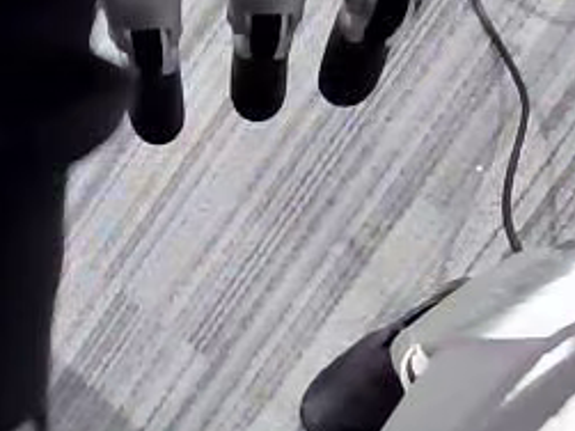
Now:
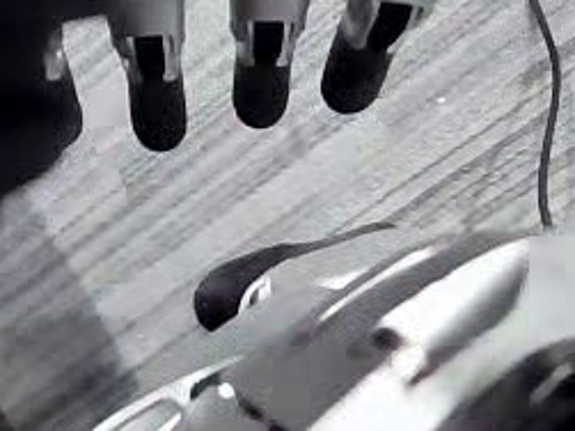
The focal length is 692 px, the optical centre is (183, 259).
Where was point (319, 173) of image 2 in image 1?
[390, 272]
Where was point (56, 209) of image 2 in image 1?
[136, 401]
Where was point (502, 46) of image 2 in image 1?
[512, 109]
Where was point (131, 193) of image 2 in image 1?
[209, 356]
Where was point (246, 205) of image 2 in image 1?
[329, 327]
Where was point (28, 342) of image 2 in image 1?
out of view
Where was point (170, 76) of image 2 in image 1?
on the gripper
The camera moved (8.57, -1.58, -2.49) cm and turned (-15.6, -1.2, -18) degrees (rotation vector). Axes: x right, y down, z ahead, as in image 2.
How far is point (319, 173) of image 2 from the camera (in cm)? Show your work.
In image 1: (390, 272)
Lens distortion: small
With the camera's turn undone = (390, 272) rotated by (15.6, 1.2, 18) degrees = (425, 151)
Parallax in x = 425 − 319 = 106 px
Pixels from centre = 425 − 183 = 242 px
Depth = (focal length × move right − pixels from centre × move ahead) ÷ parallax = (692 × 8.57 − 242 × (-2.49)) ÷ 106 = (5930.44 − (-602.58)) ÷ 106 = 6533.02 ÷ 106 = 61.6 cm
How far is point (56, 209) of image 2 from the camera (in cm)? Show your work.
In image 1: (136, 401)
Lens distortion: small
With the camera's turn undone = (136, 401) rotated by (15.6, 1.2, 18) degrees = (139, 195)
Parallax in x = 139 − 56 = 83 px
Pixels from centre = 139 − 183 = -44 px
Depth = (focal length × move right − pixels from centre × move ahead) ÷ parallax = (692 × 8.57 − (-44) × (-2.49)) ÷ 83 = (5930.44 − 109.56) ÷ 83 = 5820.88 ÷ 83 = 70.1 cm
